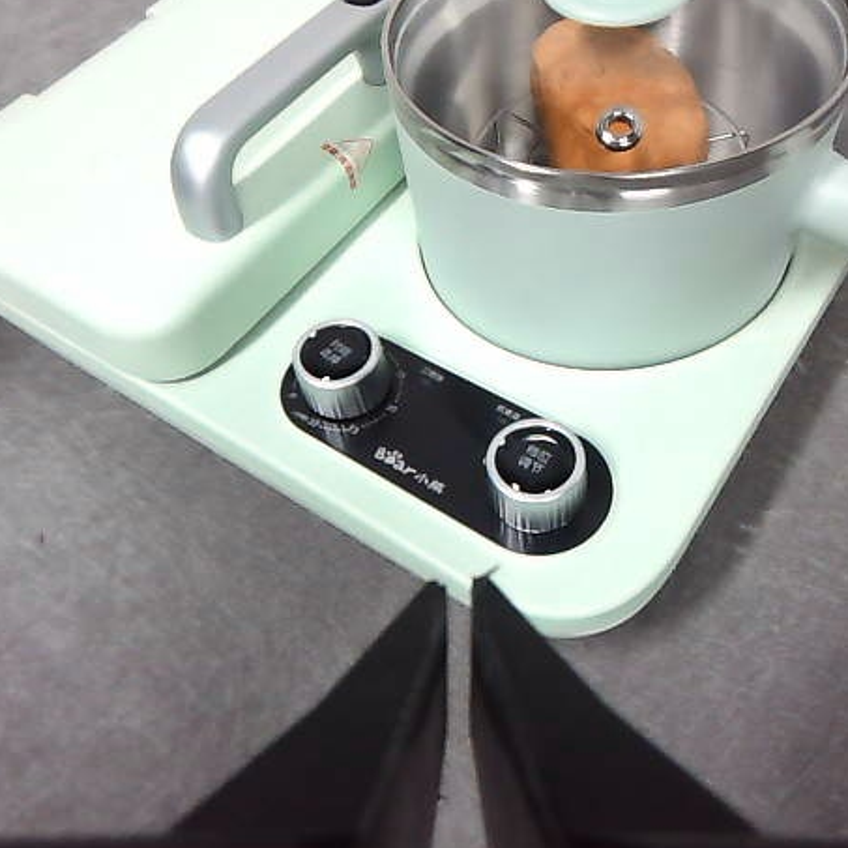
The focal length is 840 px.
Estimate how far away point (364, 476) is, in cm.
30.1
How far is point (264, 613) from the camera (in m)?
0.333
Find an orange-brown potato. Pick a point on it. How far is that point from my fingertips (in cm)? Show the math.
Where the fingertips would meet: pixel (461, 607), depth ~ 12.3 cm
Orange-brown potato: pixel (586, 70), depth ~ 28.7 cm
Forward = object depth - fingertip depth = 28.7 - 12.3 = 16.4 cm
Right of the fingertips ~ 4.4 cm
Down from the fingertips ~ -14.3 cm
Total distance = sqrt(forward**2 + right**2 + down**2) = sqrt(16.4**2 + 4.4**2 + (-14.3)**2) = 22.2 cm
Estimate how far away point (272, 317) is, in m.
0.347
